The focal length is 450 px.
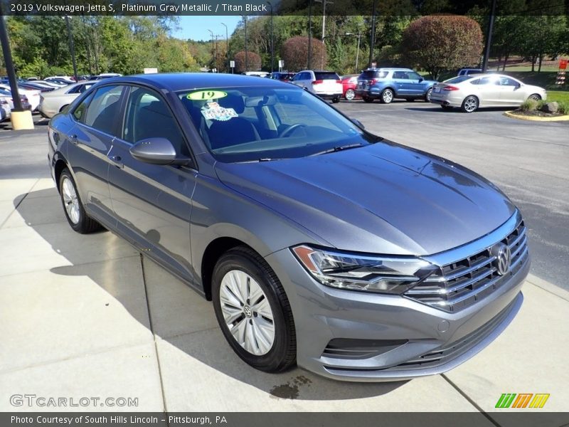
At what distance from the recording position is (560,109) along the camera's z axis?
1650 centimetres

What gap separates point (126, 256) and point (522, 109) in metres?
17.7

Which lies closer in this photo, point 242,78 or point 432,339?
point 432,339

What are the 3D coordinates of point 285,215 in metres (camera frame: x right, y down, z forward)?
(0.01, 0.01, 2.32)

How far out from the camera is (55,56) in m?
56.8

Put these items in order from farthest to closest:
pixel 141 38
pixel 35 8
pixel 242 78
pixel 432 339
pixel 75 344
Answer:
pixel 141 38, pixel 35 8, pixel 242 78, pixel 75 344, pixel 432 339

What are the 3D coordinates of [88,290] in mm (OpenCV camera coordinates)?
(-1572, 619, 3619)

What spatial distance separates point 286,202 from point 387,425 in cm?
125

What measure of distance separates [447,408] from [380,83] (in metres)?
22.6

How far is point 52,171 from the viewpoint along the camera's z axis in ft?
16.6

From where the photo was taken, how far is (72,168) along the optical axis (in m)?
4.44

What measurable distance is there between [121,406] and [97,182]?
215 cm

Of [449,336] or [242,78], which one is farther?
[242,78]

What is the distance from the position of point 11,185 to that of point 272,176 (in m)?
5.99

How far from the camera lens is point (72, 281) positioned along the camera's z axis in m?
3.78

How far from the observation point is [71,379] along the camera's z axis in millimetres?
2631

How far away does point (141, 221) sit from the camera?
133 inches

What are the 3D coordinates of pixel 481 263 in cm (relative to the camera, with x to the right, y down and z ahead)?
(100, 25, 229)

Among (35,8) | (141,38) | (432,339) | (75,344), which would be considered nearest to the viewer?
(432,339)

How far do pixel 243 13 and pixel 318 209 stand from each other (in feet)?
258

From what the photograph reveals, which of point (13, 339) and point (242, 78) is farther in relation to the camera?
point (242, 78)

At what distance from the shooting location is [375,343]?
7.12 ft

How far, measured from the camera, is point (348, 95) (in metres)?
25.5
